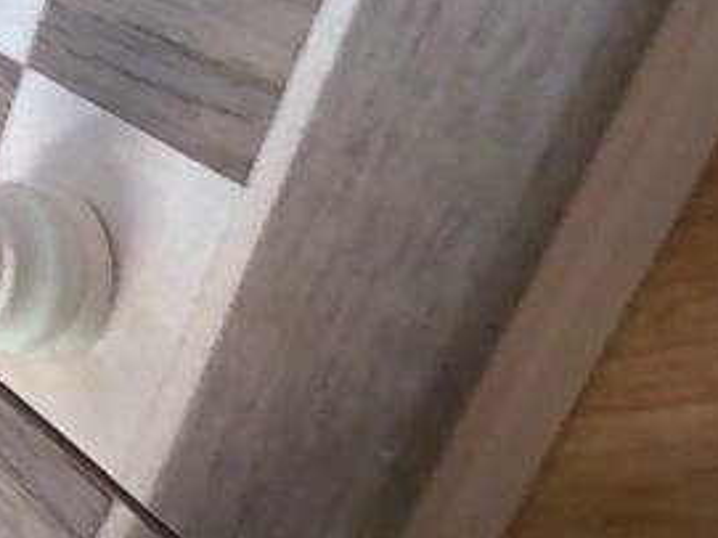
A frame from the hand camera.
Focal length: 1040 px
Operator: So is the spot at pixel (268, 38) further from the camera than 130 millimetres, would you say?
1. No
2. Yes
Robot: 1
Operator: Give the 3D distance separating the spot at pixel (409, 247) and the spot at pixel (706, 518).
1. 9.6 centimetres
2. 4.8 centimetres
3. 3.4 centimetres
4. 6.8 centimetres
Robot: 3
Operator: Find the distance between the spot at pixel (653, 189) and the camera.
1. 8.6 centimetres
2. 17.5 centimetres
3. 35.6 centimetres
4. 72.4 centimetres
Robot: 1
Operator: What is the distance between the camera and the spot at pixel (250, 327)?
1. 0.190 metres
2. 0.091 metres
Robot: 2
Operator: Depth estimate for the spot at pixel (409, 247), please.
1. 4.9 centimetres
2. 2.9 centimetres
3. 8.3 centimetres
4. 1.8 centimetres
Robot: 3
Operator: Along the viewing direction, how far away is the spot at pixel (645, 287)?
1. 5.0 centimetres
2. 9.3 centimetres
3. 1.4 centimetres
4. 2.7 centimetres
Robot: 2
